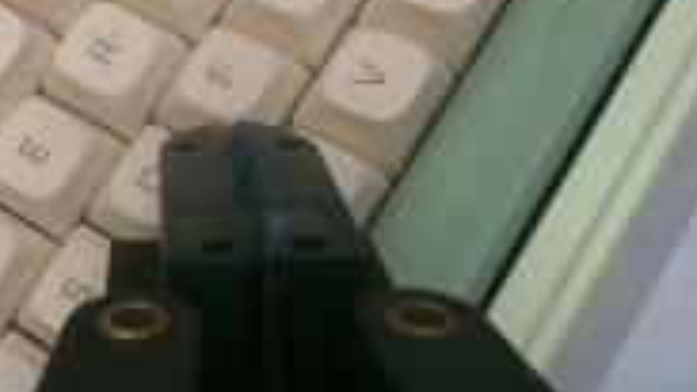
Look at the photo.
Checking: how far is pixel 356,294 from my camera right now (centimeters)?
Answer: 8.3 cm
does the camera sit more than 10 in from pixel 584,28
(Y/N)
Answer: N
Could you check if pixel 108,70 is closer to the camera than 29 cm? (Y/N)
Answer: Y
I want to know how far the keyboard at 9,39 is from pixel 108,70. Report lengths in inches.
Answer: 0.7 in
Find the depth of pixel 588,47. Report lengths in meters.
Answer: 0.122 m
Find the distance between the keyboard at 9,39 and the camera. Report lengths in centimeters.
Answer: 12.2 cm
